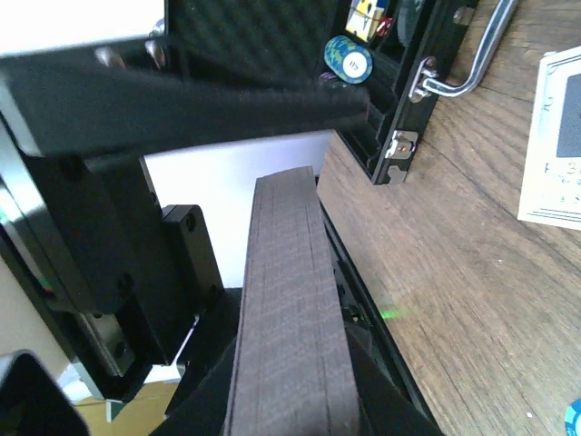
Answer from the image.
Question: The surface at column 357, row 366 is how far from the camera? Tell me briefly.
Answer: 7.8 centimeters, roughly.

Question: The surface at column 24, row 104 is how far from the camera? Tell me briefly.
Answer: 6.9 centimeters, roughly.

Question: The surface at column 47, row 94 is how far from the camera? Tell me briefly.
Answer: 6.9 centimeters, roughly.

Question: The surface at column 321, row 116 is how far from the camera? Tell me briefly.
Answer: 8.2 centimeters, roughly.

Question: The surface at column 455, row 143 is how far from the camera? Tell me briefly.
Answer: 27.8 centimeters, roughly.

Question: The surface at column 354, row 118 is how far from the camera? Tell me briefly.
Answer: 8.5 centimeters, roughly.

